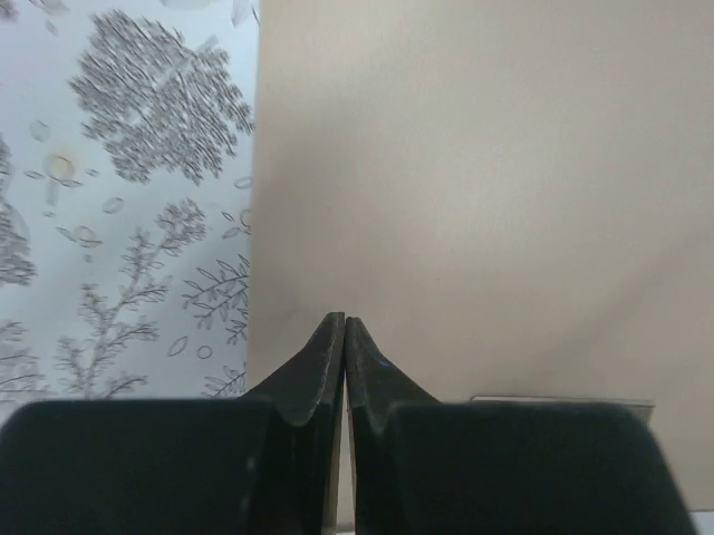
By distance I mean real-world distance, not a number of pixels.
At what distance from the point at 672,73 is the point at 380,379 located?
18.2cm

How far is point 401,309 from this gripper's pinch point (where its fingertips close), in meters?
0.05

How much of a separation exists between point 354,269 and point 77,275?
11.1 centimetres

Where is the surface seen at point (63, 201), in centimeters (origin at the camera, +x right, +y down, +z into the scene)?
(-10.8, -2.7, 16.5)

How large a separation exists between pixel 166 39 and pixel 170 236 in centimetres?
7.1

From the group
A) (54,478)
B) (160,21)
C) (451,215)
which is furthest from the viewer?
(451,215)

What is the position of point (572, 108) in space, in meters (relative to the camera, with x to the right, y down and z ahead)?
(0.090, -0.066, 0.174)

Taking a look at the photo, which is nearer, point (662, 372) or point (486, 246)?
point (486, 246)

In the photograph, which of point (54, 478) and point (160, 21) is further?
point (160, 21)

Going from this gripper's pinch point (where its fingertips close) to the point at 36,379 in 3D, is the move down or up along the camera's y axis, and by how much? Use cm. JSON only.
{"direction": "down", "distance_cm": 2.8}

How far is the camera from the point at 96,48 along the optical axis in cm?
15.1

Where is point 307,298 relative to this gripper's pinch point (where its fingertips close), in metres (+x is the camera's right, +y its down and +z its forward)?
(-0.016, -0.007, 0.036)

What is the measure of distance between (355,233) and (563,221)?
9.1 centimetres

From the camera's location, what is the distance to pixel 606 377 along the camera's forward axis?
8.40 inches

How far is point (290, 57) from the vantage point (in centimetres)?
15.9

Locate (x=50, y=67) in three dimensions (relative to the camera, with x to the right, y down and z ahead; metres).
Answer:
(-0.104, -0.072, 0.152)

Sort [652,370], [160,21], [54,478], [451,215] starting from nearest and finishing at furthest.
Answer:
[54,478] < [160,21] < [451,215] < [652,370]

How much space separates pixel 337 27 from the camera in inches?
6.19

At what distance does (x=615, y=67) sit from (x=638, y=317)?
0.371 feet

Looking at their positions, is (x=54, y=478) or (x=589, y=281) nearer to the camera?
(x=54, y=478)

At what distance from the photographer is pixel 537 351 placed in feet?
0.67

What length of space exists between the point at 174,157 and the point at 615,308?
204 millimetres

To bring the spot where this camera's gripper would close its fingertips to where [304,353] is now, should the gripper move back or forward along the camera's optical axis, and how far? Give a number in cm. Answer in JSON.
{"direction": "back", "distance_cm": 4.5}

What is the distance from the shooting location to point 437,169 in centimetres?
17.6

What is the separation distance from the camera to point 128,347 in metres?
0.18

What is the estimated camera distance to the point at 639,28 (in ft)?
0.55

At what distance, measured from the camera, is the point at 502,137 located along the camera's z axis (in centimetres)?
17.5
